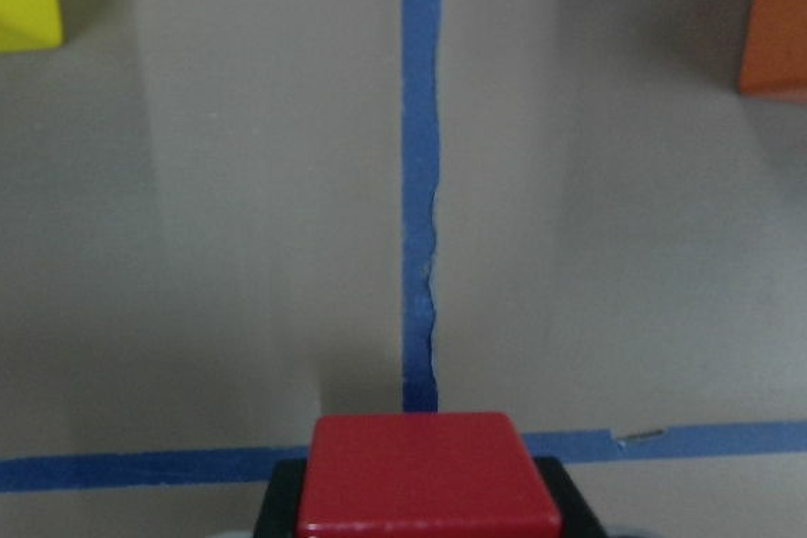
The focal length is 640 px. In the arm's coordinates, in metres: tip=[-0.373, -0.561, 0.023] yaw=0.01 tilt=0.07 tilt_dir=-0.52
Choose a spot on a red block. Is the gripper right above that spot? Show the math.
Red block: pixel (424, 503)
Where the gripper would land: (414, 492)
Offset right in the image ≈ -0.002 m
Offset up in the image ≈ 0.015 m
Image right, in the arm's axes = (cos(yaw), sin(yaw)) = (cos(0.01), sin(0.01)) = (1.000, 0.010)
Image up, in the arm's axes = (-sin(yaw), cos(yaw)) = (-0.010, 1.000)
Move = offset right · image right + offset up · image up = -0.002 · (1.000, 0.010) + 0.015 · (-0.010, 1.000) = (-0.002, 0.015) m
New position = tip + move = (-0.373, -0.561) + (-0.002, 0.015) = (-0.375, -0.546) m
Distance to move = √((-0.002)² + 0.015²) = 0.015 m
Lined up (within 0.02 m)? 0.015 < 0.02, so yes
